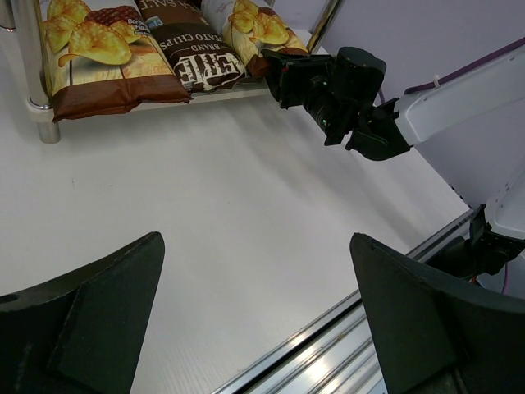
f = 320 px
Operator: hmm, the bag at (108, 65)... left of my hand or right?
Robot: The bag at (108, 65)? left.
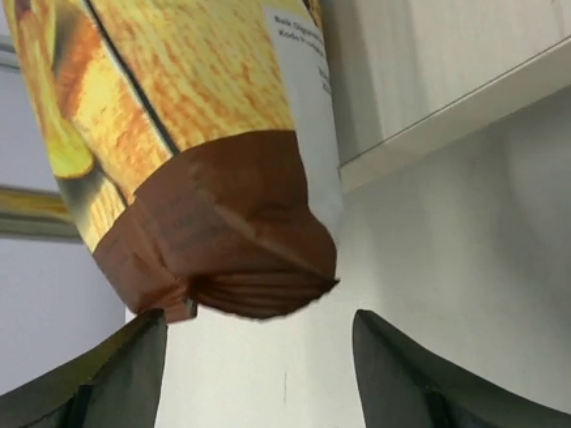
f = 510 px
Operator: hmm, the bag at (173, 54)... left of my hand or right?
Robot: The bag at (173, 54)? left.
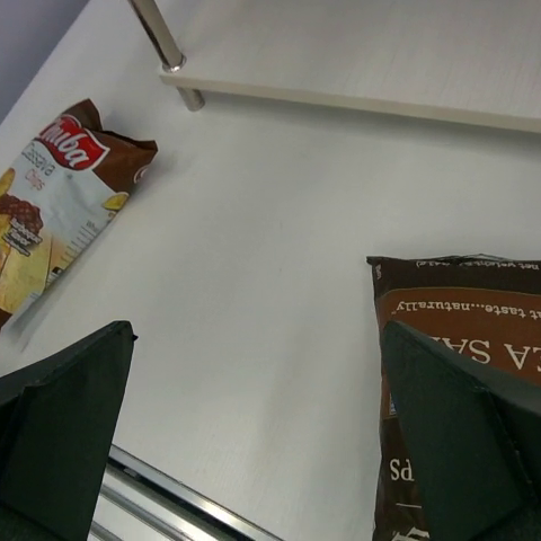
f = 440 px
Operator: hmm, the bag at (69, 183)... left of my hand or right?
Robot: The bag at (69, 183)? left.
